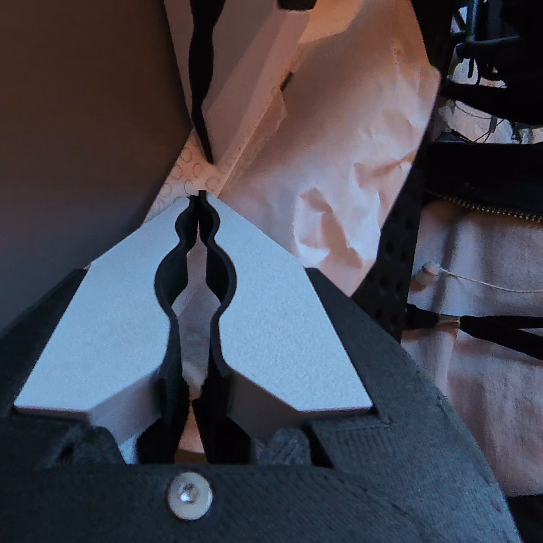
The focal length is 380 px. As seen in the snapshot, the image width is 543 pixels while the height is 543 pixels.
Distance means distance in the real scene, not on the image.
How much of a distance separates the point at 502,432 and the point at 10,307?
0.313m

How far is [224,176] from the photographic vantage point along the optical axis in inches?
5.99

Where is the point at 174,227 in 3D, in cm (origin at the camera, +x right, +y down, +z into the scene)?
(-3.0, -1.4, 10.9)

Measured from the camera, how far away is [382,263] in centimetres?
24.8

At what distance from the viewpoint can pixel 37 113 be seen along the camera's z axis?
98mm

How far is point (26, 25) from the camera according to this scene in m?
0.092

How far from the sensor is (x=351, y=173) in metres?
0.168

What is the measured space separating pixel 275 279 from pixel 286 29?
69mm

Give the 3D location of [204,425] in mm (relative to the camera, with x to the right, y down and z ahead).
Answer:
(-29, 60, 155)

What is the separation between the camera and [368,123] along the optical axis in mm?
172

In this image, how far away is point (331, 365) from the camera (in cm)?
7.7

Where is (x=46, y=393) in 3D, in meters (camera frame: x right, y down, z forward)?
(-0.040, 0.021, 0.063)

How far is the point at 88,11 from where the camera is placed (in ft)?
0.344

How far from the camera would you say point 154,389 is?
0.070m

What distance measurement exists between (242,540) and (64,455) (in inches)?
1.18
